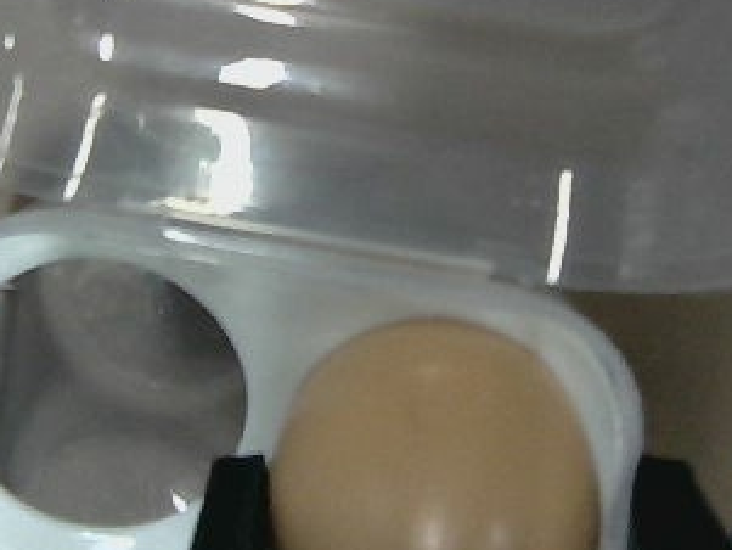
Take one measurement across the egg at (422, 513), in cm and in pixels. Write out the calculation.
True span ≈ 3.9 cm
Opposite edges: (273, 513), (599, 513)
Apparent span = 599 - 273 = 326 px
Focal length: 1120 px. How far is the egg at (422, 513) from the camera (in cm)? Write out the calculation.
Distance = focal length * true span / apparent span = 1120 * 3.9 / 326 = 13.4 cm
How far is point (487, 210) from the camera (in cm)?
17.9
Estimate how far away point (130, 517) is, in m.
0.159
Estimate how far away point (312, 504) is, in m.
0.133
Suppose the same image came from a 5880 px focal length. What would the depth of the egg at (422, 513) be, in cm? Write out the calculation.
Distance = focal length * true span / apparent span = 5880 * 3.9 / 326 = 70.3 cm
